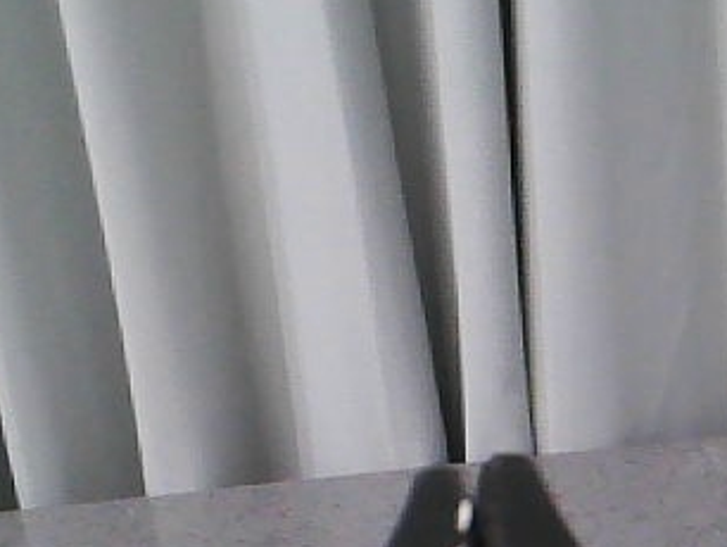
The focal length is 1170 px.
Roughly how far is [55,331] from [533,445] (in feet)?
1.00

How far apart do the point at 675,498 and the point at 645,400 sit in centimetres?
10.5

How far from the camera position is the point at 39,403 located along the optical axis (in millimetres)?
752

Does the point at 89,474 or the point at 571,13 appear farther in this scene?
the point at 89,474

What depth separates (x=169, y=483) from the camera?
2.407ft

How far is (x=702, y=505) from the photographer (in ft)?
1.88

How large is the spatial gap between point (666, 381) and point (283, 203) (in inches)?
9.84

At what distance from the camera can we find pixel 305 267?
694 mm

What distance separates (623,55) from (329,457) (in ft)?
0.98

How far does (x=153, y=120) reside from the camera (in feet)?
2.28

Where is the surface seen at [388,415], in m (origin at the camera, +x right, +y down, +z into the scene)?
(0.015, 0.083, 0.691)

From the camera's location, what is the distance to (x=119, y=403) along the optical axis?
77.5 centimetres

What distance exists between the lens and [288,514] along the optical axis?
65.8 centimetres

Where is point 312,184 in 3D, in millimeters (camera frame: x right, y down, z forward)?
(-29, -51, 675)

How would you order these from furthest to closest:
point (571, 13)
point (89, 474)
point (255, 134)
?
point (89, 474) > point (255, 134) > point (571, 13)

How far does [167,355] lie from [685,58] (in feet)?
1.16

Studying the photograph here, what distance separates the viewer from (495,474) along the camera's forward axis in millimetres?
110

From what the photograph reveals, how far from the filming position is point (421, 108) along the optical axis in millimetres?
695

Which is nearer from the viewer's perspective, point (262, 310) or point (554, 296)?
point (554, 296)

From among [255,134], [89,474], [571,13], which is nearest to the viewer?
[571,13]

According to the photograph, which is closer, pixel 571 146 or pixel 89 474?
pixel 571 146

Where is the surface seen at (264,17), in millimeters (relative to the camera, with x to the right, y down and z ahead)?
(-55, -144, 663)

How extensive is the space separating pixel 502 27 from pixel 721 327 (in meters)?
0.22
